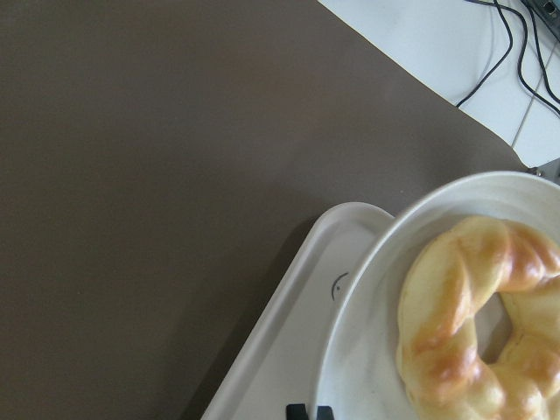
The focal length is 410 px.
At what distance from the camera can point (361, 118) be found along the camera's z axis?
279 millimetres

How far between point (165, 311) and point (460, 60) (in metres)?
0.474

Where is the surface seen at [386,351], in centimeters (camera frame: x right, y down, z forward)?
(4.6, 6.1, 17.9)

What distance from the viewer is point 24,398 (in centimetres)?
17.9

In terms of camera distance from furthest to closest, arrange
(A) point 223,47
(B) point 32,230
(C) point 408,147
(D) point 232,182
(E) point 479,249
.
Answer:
(C) point 408,147 → (A) point 223,47 → (D) point 232,182 → (B) point 32,230 → (E) point 479,249

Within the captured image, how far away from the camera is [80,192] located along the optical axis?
0.210 metres

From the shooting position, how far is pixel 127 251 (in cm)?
20.9

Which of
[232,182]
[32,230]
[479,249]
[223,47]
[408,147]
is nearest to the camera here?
[479,249]

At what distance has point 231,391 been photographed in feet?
0.666

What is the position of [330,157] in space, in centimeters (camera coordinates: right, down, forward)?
(3.2, -3.6, 26.3)

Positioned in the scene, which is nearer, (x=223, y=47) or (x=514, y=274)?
(x=514, y=274)

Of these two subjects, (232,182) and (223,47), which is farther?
(223,47)

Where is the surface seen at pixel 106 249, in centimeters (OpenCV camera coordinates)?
(-8.8, 1.9, 20.6)

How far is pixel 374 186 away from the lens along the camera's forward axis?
0.875 feet

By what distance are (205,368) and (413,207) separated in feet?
0.420

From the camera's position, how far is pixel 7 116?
0.209m

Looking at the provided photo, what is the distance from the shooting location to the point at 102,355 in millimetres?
193

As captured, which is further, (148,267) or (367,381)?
(148,267)

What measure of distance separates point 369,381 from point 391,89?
0.205m

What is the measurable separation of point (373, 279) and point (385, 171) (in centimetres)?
11.6

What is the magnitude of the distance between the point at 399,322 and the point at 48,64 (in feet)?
0.742

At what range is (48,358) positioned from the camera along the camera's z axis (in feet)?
0.609

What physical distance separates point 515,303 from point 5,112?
10.67 inches
